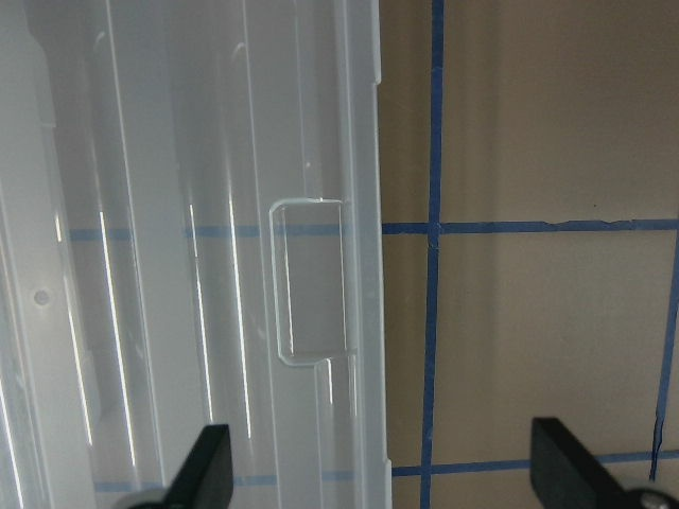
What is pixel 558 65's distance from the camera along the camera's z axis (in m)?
0.42

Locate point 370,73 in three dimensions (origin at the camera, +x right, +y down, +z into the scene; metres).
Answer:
(0.013, -0.083, 0.226)

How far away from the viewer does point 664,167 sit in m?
0.45

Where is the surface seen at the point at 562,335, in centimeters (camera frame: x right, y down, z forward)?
(21.1, 7.7, 47.1)

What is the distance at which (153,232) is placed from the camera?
1.380 ft

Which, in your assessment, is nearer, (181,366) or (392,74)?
(392,74)

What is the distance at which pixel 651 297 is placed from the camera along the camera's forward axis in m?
0.47

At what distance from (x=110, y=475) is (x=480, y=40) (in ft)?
1.67

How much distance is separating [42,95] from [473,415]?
1.544ft

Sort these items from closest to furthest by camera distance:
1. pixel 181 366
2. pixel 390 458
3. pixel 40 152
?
pixel 40 152
pixel 181 366
pixel 390 458

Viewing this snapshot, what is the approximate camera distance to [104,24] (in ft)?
1.27

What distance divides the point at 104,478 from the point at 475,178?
0.44 m

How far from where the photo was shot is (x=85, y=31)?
38.8 cm

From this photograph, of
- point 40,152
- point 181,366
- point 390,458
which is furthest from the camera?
point 390,458

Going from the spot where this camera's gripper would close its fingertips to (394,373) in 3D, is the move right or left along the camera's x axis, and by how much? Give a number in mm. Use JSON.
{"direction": "right", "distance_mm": 37}

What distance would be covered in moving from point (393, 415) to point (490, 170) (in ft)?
0.80

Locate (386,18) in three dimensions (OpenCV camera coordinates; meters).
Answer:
(0.037, -0.195, 0.407)

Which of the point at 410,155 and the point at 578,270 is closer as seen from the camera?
the point at 410,155

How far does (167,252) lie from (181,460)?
0.20 meters

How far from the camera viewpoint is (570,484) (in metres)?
0.12

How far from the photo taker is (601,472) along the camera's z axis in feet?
0.37

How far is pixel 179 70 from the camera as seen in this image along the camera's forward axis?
400mm

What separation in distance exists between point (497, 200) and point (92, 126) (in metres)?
0.35

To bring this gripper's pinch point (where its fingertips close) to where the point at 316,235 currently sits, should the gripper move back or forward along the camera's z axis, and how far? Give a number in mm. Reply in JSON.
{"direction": "forward", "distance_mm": 274}

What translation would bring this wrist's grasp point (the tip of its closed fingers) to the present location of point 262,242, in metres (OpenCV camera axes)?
(-0.081, -0.068, 0.271)

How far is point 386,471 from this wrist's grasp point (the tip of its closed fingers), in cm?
16.0

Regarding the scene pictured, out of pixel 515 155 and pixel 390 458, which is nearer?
pixel 515 155
